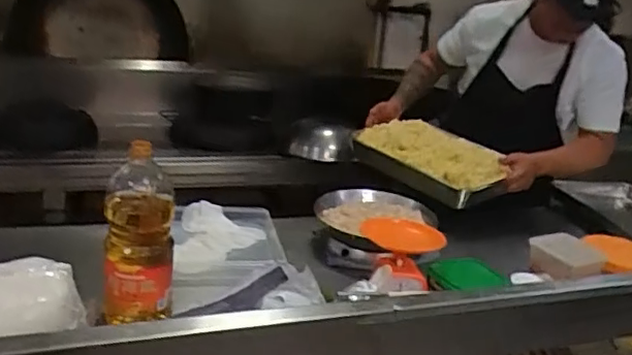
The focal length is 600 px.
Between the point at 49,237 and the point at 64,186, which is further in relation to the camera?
the point at 64,186

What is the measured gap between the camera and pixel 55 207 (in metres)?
2.149

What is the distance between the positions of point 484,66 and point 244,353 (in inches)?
49.56

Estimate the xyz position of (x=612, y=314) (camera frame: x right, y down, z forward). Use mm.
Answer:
(573, 264, 1150)

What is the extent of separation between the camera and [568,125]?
6.092ft

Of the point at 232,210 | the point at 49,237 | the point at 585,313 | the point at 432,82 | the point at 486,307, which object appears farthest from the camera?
the point at 432,82

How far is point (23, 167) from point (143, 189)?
1.447m

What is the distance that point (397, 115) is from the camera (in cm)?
208.9

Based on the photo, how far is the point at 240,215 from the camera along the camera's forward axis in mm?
1626

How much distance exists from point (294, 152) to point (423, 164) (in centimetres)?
106.1

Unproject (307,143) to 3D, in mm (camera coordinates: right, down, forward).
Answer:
(-38, -146, 2597)

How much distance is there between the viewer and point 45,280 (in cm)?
95.6

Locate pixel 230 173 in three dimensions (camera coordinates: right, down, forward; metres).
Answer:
(-0.337, -0.014, 2.358)

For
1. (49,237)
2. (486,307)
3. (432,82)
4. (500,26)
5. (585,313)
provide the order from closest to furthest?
(486,307) < (585,313) < (49,237) < (500,26) < (432,82)

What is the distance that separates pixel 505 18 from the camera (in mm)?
1888

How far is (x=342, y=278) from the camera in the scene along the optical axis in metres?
1.335

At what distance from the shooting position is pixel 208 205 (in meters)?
1.593

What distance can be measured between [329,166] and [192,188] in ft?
1.890

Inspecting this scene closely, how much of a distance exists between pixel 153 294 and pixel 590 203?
1512 millimetres

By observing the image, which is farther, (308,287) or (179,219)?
(179,219)

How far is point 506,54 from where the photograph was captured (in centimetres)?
177.8

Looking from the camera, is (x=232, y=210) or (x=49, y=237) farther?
(x=232, y=210)

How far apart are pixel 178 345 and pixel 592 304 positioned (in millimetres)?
752
